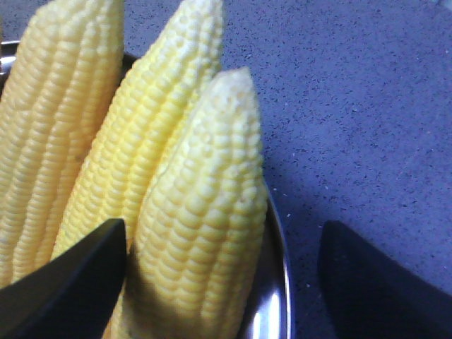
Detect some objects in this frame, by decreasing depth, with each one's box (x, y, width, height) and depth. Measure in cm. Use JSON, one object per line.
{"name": "yellow corn cob", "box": [0, 0, 124, 287], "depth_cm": 13.7}
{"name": "silver metal bowl", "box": [0, 41, 295, 298], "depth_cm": 13.3}
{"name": "yellow corn cob", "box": [52, 0, 171, 257], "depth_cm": 12.5}
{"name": "yellow corn cob", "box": [112, 68, 155, 271], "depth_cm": 10.2}

